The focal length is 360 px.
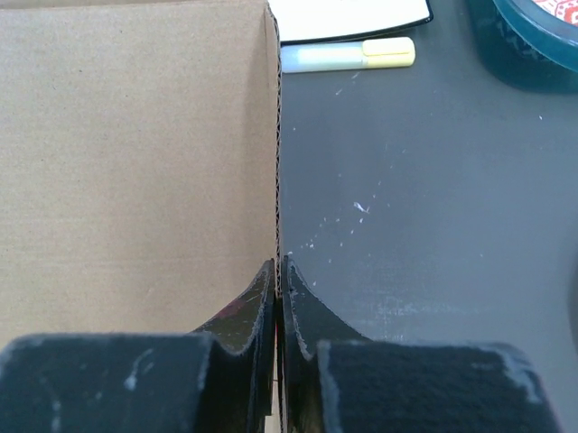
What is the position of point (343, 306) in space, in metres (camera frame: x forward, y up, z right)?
(0.261, -0.064, 0.040)

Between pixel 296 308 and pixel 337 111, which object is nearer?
pixel 296 308

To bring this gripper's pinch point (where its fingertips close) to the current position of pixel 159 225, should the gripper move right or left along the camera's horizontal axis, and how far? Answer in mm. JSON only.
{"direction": "left", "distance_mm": 67}

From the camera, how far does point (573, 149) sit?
0.282 meters

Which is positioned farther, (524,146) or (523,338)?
(524,146)

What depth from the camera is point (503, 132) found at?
28.9 cm

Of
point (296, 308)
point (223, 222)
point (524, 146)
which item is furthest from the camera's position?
point (524, 146)

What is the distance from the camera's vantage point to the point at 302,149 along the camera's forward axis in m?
0.296

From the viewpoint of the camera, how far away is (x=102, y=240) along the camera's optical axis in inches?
7.69

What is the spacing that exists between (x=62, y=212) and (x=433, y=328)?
25.2 cm

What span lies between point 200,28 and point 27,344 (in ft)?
0.658

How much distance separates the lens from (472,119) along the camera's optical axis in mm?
294

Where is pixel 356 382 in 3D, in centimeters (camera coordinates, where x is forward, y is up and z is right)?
(3.1, -1.4, 0.6)

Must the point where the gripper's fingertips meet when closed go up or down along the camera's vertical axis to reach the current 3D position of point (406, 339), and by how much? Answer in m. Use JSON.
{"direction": "down", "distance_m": 0.066}

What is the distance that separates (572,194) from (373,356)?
12.71 inches

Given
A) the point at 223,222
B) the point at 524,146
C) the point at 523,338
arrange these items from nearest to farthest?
the point at 223,222, the point at 523,338, the point at 524,146

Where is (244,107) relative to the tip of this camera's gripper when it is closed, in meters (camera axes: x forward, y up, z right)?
(0.044, 0.081, -0.021)

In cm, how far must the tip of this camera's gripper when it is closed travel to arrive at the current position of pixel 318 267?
12.4

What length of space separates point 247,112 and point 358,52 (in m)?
0.161

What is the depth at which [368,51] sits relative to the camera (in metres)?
0.300

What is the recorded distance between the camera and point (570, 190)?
0.274 metres

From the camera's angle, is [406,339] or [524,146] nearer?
[406,339]

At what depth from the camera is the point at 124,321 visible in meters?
0.197

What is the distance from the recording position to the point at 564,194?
273mm

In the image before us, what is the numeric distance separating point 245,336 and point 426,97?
290 mm

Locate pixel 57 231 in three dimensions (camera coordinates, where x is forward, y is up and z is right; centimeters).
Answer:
(19.7, -0.7, -13.0)

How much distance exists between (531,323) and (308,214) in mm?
179
